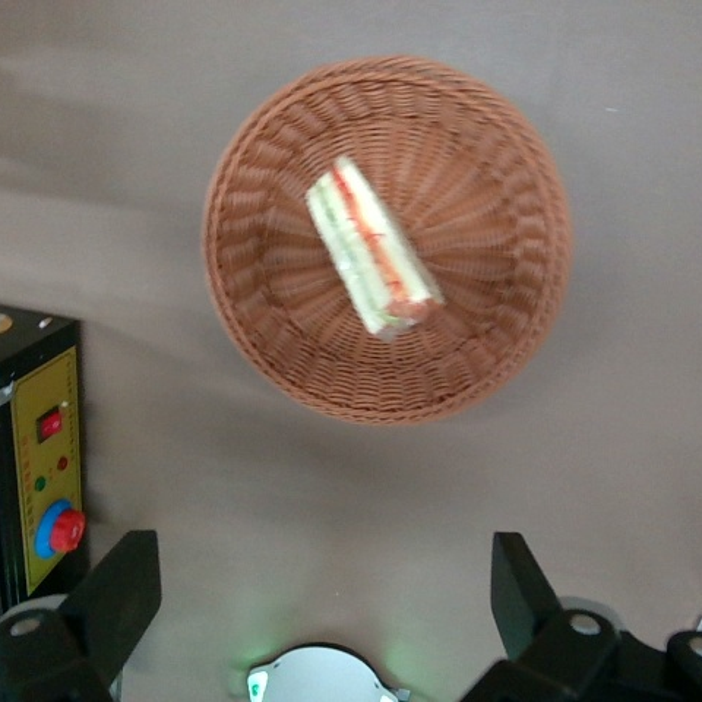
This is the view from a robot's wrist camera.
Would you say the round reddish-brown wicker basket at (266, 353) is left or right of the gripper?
Left
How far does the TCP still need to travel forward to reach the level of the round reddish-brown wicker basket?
0.344 m
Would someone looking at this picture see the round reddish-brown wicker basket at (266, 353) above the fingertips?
Yes
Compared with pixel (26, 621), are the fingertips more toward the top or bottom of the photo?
Top
